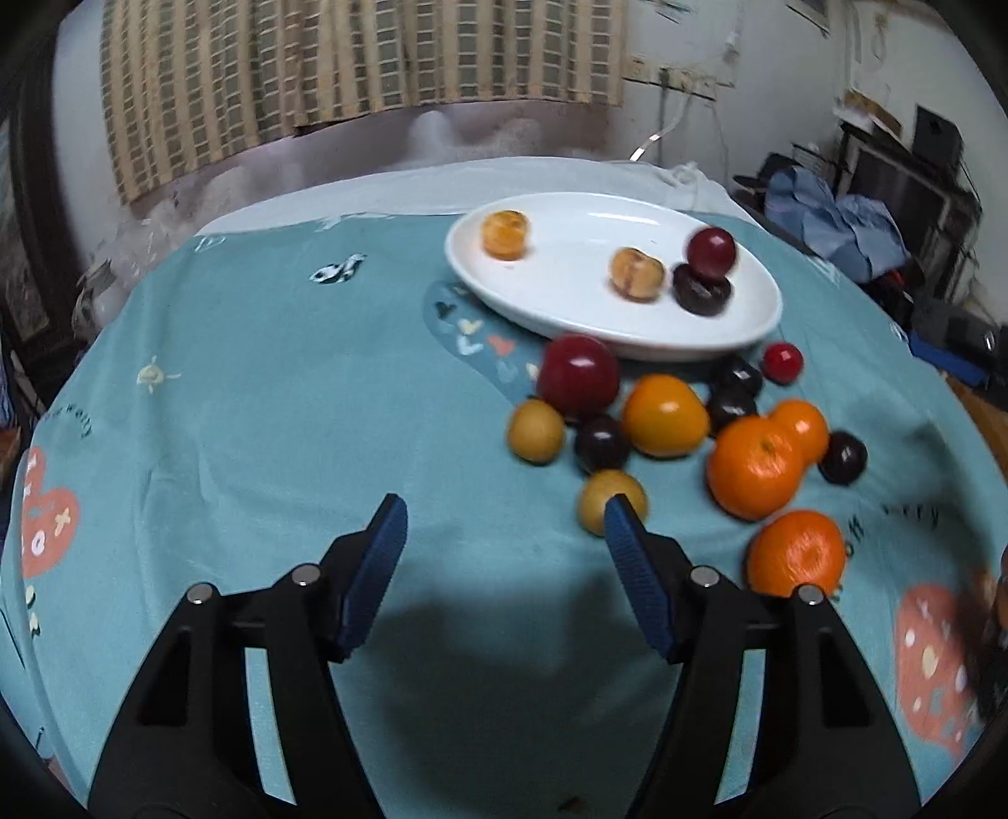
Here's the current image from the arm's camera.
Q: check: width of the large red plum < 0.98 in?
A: Nope.
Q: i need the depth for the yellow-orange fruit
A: 6.3 in.
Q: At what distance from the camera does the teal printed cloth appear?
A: 7.5 in.
